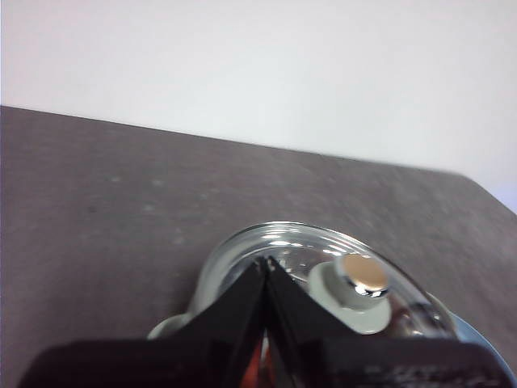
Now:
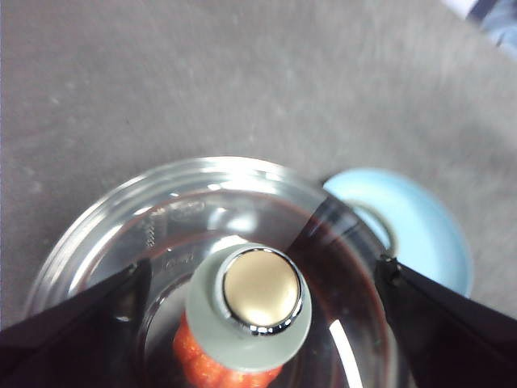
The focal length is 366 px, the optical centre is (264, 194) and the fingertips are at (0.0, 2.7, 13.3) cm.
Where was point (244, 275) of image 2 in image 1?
[353, 265]
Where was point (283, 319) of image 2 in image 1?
[377, 290]
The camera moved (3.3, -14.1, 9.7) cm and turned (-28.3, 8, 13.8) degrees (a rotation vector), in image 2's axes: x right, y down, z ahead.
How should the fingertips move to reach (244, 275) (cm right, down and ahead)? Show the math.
Same point in image 1: (353, 265)
Lens distortion: small
Corrected for the turn = (353, 265) rotated by (28.3, -8, -13.8) degrees = (294, 64)
Shift in y = 64 - 275 = -211 px
Pixels from centre = 64 - 194 = -130 px
Depth = (focal length * move down - pixels from centre * move ahead) / shift = (366 * (-14.1) - (-130) * 9.7) / (-211) = (-5160.6 - (-1261)) / (-211) = -3899.6 / (-211) = 18.5 cm
Right of the camera = (x - centre x) * depth / focal length = (244 - 264) * 18.5 / 366 = -1.0 cm
Down from the camera = (y - centre y) * depth / focal length = (275 - 194) * 18.5 / 366 = 4.1 cm
From the fingertips = (right, down, depth) - fingertips = (-1.0, 4.1, 18.5) - (0.0, 2.7, 13.3) = (-1.0, 1.4, 5.2) cm
If I closed now, would that point be between the fingertips? no
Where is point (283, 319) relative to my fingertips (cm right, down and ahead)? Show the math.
Same point in image 1: (377, 290)
Lens distortion: small
Corrected for the turn = (377, 290) rotated by (28.3, -8, -13.8) degrees = (321, 83)
Shift in y = 83 - 319 = -236 px
Pixels from centre = 83 - 194 = -111 px
Depth = (focal length * move down - pixels from centre * move ahead) / shift = (366 * (-14.1) - (-111) * 9.7) / (-236) = (-5160.6 - (-1076.7)) / (-236) = -4083.9 / (-236) = 17.3 cm
Right of the camera = (x - centre x) * depth / focal length = (283 - 264) * 17.3 / 366 = 0.9 cm
Down from the camera = (y - centre y) * depth / focal length = (319 - 194) * 17.3 / 366 = 5.9 cm
From the fingertips = (right, down, depth) - fingertips = (0.9, 5.9, 17.3) - (0.0, 2.7, 13.3) = (0.9, 3.2, 4.0) cm
If I closed now, would that point be between the fingertips? no
